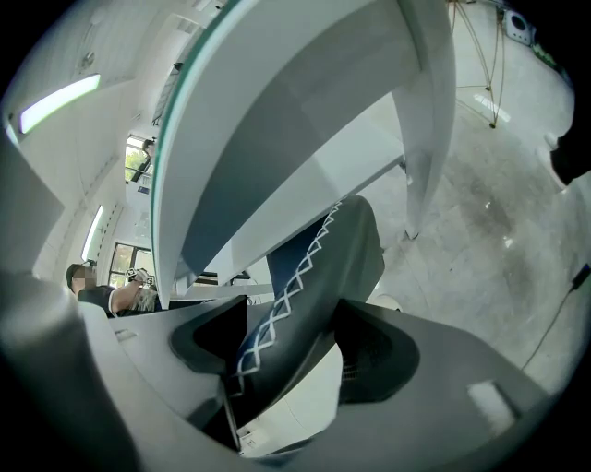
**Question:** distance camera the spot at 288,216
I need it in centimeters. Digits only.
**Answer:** 28.5

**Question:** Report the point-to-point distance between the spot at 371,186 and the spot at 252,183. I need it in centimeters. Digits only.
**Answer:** 82.3

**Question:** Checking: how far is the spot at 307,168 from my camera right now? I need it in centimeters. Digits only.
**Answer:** 27.1

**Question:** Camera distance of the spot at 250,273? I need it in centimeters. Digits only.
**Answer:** 137.9

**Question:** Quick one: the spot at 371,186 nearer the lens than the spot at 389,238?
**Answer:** No.

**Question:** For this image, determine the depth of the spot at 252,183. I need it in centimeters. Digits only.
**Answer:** 7.8

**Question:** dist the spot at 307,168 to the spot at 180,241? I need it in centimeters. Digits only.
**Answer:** 26.0

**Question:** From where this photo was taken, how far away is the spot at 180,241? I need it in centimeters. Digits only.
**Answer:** 8.2

